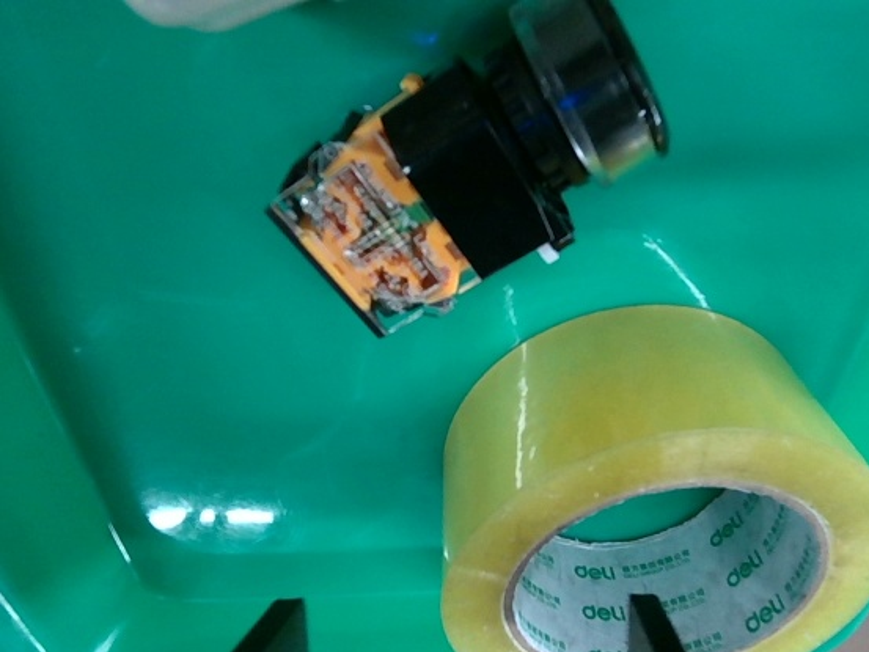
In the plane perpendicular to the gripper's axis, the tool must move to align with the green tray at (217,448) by 0.07 m left and 0.04 m up.
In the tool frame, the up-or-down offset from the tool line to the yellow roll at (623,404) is 0.06 m up.
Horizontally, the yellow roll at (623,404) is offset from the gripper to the right.
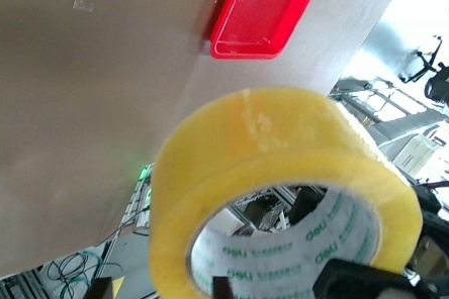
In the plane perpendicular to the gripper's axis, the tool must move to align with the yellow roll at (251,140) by 0.04 m right and 0.06 m up.
